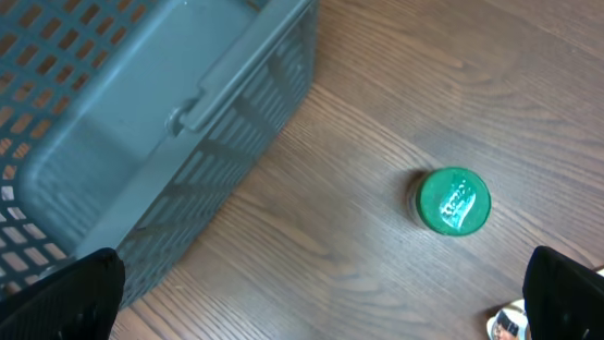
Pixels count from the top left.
The estimated width of the jar at 454,201 is 70 mm.
The range from the camera to the jar at 454,201 is 336 mm.
